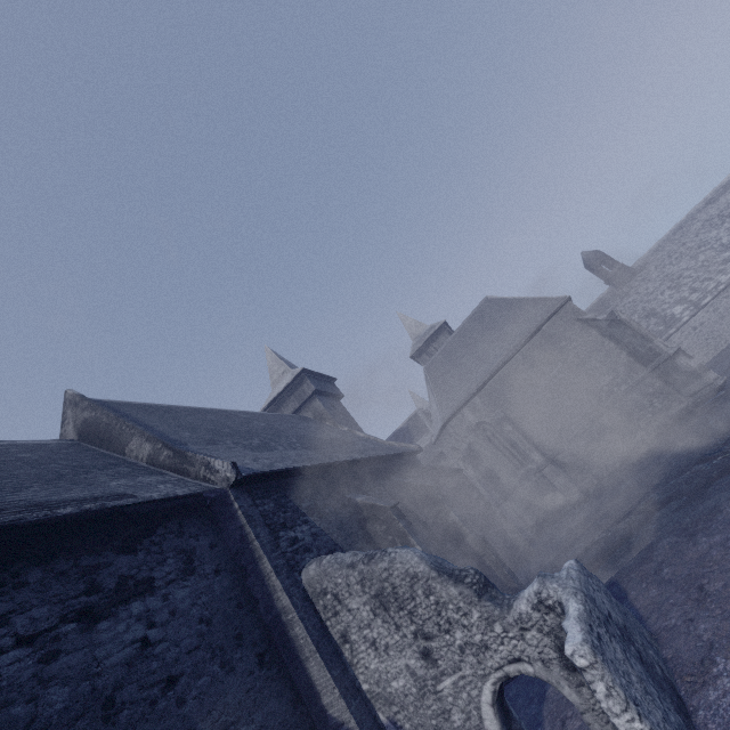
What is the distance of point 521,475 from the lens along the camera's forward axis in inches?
814

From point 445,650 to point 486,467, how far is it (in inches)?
643

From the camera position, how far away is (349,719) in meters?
6.12

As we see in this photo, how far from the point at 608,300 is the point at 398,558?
35.7 meters

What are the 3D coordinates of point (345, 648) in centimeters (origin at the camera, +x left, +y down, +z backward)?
(38, 537, -691)

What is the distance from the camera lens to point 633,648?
504cm

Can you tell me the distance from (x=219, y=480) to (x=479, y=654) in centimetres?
596

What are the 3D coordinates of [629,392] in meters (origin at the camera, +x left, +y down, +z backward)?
(-12.98, 1.37, -17.94)

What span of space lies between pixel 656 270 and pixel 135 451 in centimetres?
3921

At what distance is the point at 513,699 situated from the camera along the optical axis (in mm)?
7914

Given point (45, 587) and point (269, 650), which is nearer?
point (45, 587)

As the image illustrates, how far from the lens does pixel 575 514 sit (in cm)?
1725

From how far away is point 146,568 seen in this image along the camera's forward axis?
6211mm

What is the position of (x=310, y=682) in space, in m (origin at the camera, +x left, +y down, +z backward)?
(0.97, 5.67, -6.52)

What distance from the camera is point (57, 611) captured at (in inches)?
195

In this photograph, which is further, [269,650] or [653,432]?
[653,432]

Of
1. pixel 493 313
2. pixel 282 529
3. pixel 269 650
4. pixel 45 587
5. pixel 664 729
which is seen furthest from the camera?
pixel 493 313

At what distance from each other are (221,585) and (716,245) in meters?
39.0

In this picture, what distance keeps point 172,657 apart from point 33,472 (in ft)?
15.3

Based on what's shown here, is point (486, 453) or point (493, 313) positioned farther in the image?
point (493, 313)

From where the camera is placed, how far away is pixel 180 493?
7195 millimetres

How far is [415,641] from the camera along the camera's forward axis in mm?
6289

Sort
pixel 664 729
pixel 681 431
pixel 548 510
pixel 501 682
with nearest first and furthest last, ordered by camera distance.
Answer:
pixel 664 729 < pixel 501 682 < pixel 681 431 < pixel 548 510
